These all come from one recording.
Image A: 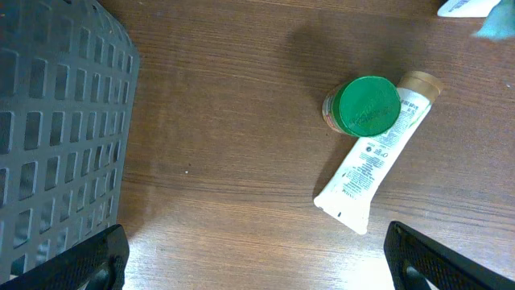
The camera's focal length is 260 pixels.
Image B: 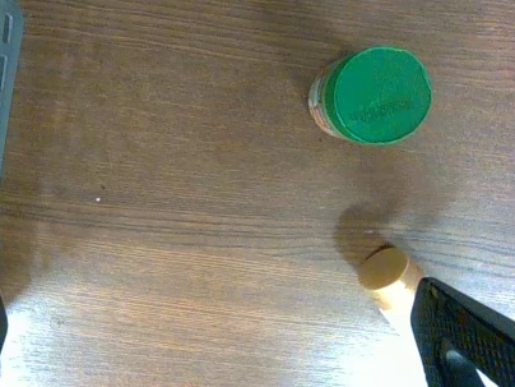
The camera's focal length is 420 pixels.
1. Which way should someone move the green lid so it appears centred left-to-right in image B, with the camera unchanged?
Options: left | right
left
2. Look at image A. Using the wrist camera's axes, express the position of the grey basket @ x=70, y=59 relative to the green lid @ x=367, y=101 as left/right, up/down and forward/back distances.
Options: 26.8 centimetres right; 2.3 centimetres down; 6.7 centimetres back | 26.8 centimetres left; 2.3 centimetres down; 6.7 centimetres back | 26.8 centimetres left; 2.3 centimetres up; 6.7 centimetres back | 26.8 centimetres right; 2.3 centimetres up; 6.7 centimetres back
26.8 centimetres left; 2.3 centimetres up; 6.7 centimetres back
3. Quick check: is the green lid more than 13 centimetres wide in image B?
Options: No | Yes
No
